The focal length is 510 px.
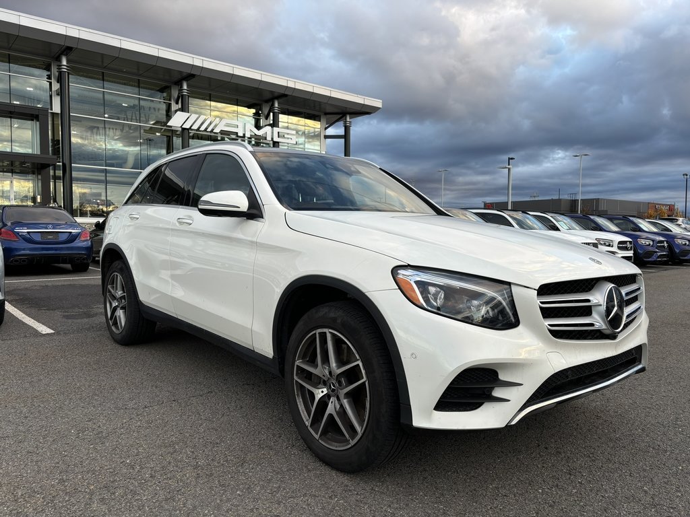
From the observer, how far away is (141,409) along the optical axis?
3.26 m

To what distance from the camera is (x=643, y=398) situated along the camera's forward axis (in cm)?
362

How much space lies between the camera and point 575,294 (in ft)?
7.54

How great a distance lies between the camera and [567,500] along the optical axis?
228 centimetres

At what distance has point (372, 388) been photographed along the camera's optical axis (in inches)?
88.4

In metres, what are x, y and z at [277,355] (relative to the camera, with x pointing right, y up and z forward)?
(-0.38, -0.54, 2.84)

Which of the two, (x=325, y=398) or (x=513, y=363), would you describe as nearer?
(x=513, y=363)

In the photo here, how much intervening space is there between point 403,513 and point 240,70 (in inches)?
1117

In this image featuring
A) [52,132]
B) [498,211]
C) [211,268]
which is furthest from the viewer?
[52,132]

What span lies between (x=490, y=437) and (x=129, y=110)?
1119 inches

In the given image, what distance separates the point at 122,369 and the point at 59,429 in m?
1.17

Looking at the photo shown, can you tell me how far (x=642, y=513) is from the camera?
85.7 inches

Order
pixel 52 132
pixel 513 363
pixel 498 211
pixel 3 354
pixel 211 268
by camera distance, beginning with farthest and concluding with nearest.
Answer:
1. pixel 52 132
2. pixel 498 211
3. pixel 3 354
4. pixel 211 268
5. pixel 513 363

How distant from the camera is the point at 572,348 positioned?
2.22 metres

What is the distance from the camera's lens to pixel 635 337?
2.62 m

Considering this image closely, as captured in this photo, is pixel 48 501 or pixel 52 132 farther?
pixel 52 132

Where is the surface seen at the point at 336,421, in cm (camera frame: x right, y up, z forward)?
(-4, -81, 251)

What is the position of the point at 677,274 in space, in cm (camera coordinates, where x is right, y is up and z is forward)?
(901, -43, 1370)

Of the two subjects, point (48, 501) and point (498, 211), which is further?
point (498, 211)

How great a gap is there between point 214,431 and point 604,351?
7.02ft

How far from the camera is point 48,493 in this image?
2275 millimetres

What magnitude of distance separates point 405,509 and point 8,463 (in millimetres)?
1987

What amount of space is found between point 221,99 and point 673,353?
97.0 ft
